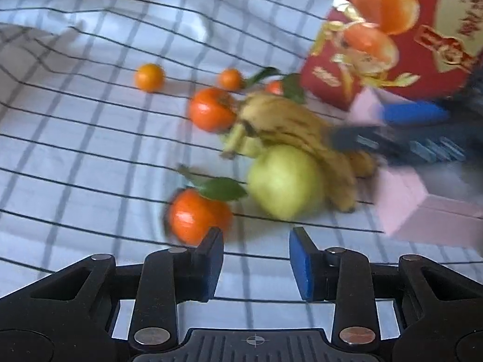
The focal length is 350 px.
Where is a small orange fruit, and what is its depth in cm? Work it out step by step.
Location: (148, 77)
Edge pixels: (149, 63), (149, 92)
Span in the image = 92 - 63 = 29 px
Actual span ≈ 3.1 cm
Depth = focal length × actual span / span in the image = 350 × 3.1 / 29 = 37.4 cm
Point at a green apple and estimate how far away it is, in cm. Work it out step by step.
Location: (285, 178)
Edge pixels: (259, 154), (314, 209)
Span in the image = √((314 - 259)² + (209 - 154)²) = 78 px
Actual span ≈ 6.3 cm
Depth = focal length × actual span / span in the image = 350 × 6.3 / 78 = 28.3 cm
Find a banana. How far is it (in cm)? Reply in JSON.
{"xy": [277, 119], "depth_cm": 27.1}
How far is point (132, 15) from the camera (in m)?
0.41
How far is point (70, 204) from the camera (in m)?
0.23
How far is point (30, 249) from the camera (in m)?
0.19
